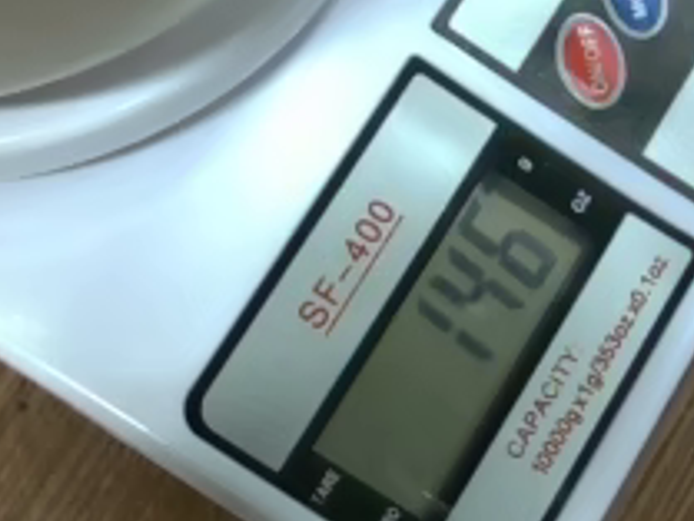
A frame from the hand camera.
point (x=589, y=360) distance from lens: 17 centimetres
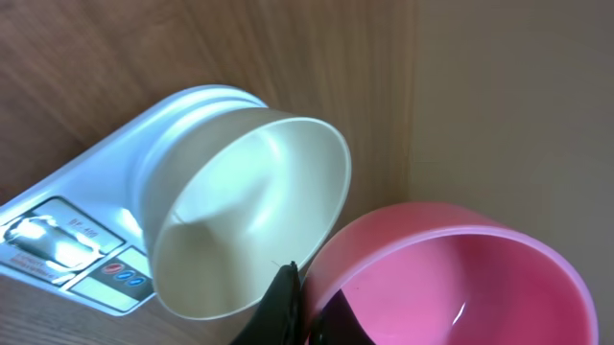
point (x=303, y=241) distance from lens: 29 centimetres
